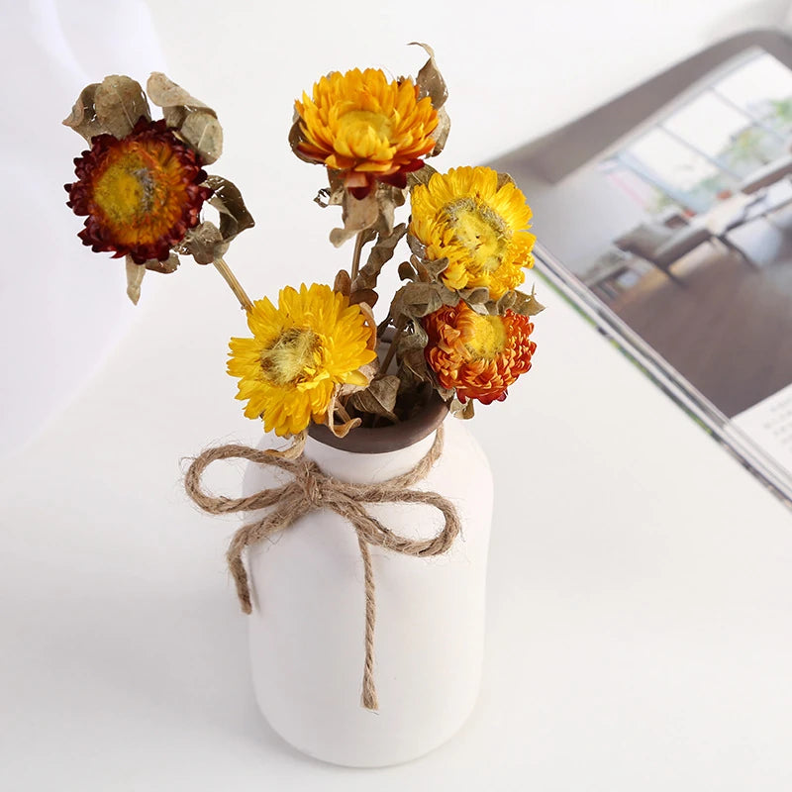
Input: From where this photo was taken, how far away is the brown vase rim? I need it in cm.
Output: Estimated at 58.3 centimetres.
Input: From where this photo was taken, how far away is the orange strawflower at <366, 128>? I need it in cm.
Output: Estimated at 50.7 centimetres.
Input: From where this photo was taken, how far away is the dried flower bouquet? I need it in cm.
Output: Estimated at 51.5 centimetres.
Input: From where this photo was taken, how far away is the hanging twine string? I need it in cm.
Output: Estimated at 61.2 centimetres.
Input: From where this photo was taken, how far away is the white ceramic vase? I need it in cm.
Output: Estimated at 64.6 centimetres.
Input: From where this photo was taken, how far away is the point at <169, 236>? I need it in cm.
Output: Estimated at 51.9 centimetres.
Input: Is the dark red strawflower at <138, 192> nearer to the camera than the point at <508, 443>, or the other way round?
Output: Should be the dark red strawflower at <138, 192>.
